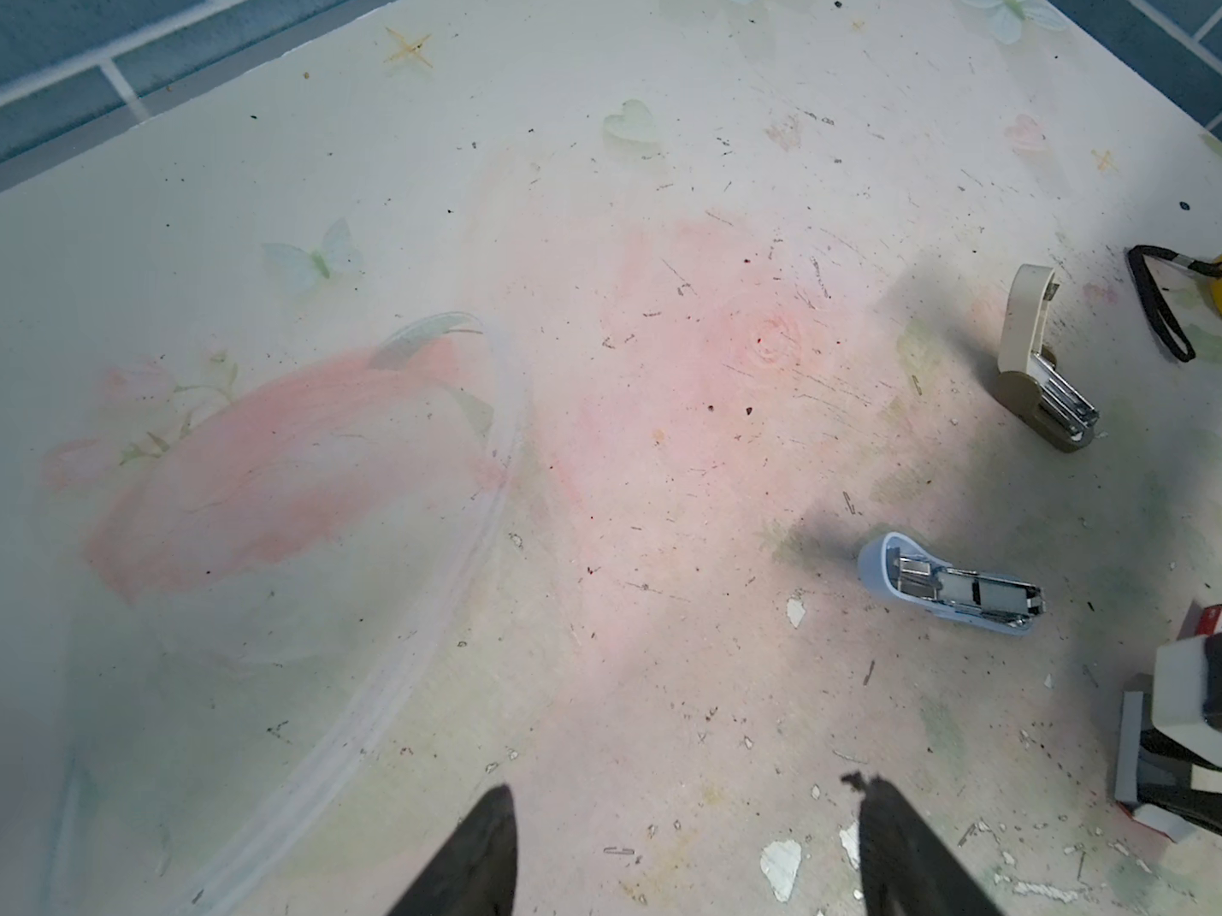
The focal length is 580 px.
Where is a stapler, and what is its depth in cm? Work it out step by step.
Position in the image: (1035, 391)
Opposite edges: (1011, 288), (1061, 449)
Apparent size = √((1061 − 1011)² + (449 − 288)²) = 169 px
True size ≈ 9.9 cm
Depth = focal length × true size ÷ apparent size = 580 × 9.9 ÷ 169 = 34.0 cm
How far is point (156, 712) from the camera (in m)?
0.221
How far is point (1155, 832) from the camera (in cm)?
28.1
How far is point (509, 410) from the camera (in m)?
0.286
